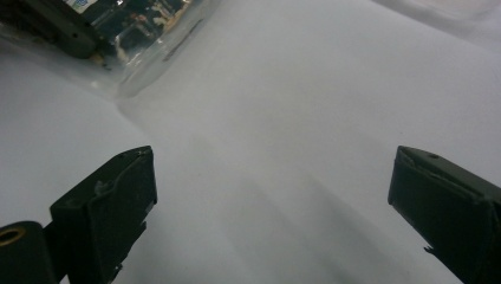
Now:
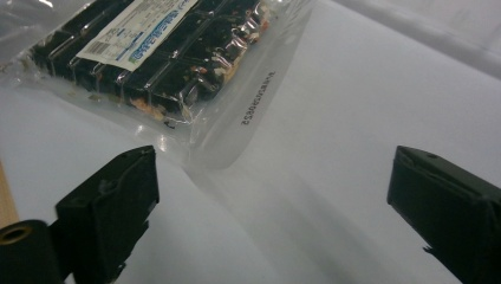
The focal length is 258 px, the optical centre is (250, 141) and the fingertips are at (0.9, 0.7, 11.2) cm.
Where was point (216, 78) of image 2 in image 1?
[155, 27]
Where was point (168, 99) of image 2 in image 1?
[106, 43]
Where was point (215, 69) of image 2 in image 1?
[155, 18]
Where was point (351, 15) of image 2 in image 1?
out of view
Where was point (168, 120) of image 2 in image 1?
[106, 62]
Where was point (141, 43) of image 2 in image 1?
out of view
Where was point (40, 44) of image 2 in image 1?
out of view
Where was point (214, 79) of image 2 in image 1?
[153, 27]
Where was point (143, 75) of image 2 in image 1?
[85, 20]
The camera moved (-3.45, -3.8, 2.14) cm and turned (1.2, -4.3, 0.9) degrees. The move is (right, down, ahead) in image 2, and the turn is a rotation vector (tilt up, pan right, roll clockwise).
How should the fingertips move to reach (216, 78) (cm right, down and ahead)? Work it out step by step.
Same point in image 1: (155, 27)
Lens distortion: small
Without the rotation = (155, 27) rotated by (-1.2, 4.3, -0.9) degrees = (175, 37)
Parallax in x = 175 − 216 = -41 px
Pixels from centre = 175 − 250 = -75 px
Depth = (focal length × move right − pixels from centre × move ahead) ÷ parallax = (258 × (-3.45) − (-75) × 2.14) ÷ (-41) = (-890.1 − (-160.5)) ÷ (-41) = -729.6 ÷ (-41) = 17.8 cm
Right of the camera = (x − centre x) × depth ÷ focal length = (216 − 250) × 17.8 ÷ 258 = -2.3 cm
Down from the camera = (y − centre y) × depth ÷ focal length = (78 − 141) × 17.8 ÷ 258 = -4.3 cm
Offset = (right, down, depth) − fingertips = (-2.3, -4.3, 17.8) − (0.9, 0.7, 11.2) = (-3.2, -5.0, 6.6) cm
Would the fingertips close on that exact spot? no
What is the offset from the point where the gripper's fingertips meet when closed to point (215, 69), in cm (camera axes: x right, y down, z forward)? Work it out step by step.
Same point in image 1: (155, 18)
Lens distortion: small
Without the rotation = (155, 18) rotated by (-1.2, 4.3, -0.9) degrees = (175, 29)
Parallax in x = 175 − 215 = -40 px
Pixels from centre = 175 − 250 = -75 px
Depth = (focal length × move right − pixels from centre × move ahead) ÷ parallax = (258 × (-3.45) − (-75) × 2.14) ÷ (-40) = (-890.1 − (-160.5)) ÷ (-40) = -729.6 ÷ (-40) = 18.2 cm
Right of the camera = (x − centre x) × depth ÷ focal length = (215 − 250) × 18.2 ÷ 258 = -2.5 cm
Down from the camera = (y − centre y) × depth ÷ focal length = (69 − 141) × 18.2 ÷ 258 = -5.1 cm
Offset = (right, down, depth) − fingertips = (-2.5, -5.1, 18.2) − (0.9, 0.7, 11.2) = (-3.4, -5.8, 7.0) cm
Would the fingertips close on that exact spot? no
